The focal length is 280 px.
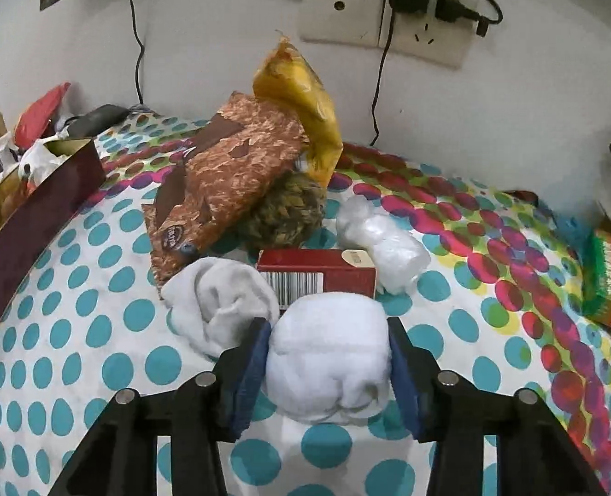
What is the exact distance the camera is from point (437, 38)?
7.53 inches

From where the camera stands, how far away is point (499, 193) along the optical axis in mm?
261

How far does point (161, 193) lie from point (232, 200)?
96mm

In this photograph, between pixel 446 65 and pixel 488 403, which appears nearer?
pixel 488 403

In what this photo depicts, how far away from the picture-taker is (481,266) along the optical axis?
19.0 centimetres

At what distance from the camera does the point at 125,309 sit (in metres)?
0.161

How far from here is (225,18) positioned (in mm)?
253

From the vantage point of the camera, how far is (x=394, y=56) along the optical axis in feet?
0.738

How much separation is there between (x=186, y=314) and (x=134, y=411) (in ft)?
0.222

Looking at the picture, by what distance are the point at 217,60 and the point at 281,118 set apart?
0.786ft

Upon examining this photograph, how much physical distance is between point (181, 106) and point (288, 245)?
0.347 metres

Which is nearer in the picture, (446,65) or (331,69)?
(446,65)

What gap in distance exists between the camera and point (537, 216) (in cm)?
23.9

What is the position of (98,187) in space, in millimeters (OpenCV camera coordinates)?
(-240, -69, 257)

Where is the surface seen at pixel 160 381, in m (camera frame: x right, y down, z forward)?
(-0.083, 0.074, 0.132)

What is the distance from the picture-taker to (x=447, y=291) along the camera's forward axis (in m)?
0.174

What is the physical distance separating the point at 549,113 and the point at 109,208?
0.459 meters

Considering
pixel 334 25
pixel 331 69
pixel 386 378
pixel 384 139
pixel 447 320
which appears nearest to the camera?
pixel 386 378

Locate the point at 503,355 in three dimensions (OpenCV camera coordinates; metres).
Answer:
(0.125, 0.069, 0.139)

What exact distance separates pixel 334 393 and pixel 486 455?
0.102m

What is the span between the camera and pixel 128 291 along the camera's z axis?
17.1cm

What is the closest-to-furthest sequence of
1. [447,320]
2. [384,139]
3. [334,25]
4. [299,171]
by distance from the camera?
[447,320] → [299,171] → [334,25] → [384,139]

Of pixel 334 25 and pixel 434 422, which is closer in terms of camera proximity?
pixel 434 422
